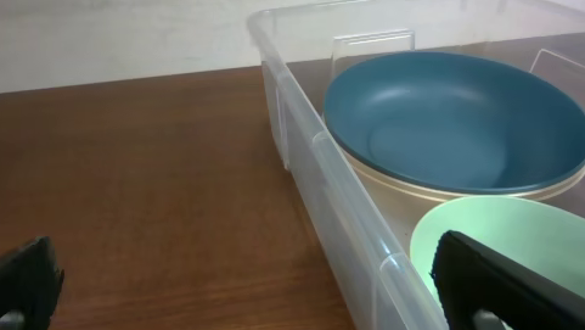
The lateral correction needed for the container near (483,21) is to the right.
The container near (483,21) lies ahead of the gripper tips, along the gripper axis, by 363 millimetres.
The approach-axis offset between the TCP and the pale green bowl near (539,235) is 112 millimetres.
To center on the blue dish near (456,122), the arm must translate right.
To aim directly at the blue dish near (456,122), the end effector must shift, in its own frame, down.
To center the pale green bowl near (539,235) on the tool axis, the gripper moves 177 millimetres right and 99 millimetres down.
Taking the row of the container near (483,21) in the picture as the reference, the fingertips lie below it.
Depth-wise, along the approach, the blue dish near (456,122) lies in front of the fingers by 274 millimetres.
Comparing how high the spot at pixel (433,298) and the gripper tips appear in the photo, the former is lower.
